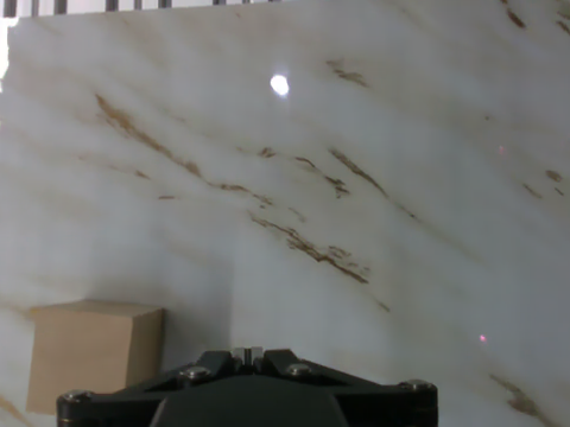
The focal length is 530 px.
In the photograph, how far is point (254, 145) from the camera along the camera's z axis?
0.353 m

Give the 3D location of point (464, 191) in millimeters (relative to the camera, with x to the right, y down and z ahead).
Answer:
(112, -14, 341)

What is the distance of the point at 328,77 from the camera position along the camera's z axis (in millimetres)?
354

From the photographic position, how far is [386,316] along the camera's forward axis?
337 millimetres

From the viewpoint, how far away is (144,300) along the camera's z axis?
34.7 cm

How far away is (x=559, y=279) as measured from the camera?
1.091ft

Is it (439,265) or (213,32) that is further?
(213,32)

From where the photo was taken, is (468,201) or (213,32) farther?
(213,32)

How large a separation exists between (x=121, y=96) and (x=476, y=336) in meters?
0.276

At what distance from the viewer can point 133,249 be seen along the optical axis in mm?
351

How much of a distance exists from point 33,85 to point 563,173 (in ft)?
1.157

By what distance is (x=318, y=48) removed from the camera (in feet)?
1.169

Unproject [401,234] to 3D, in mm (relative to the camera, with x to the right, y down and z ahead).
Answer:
(73, 13, 341)

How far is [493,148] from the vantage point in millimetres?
343

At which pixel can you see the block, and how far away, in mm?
(94, 354), 290 mm

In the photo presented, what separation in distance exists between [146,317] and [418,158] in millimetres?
194

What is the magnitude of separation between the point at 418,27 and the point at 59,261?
11.12 inches
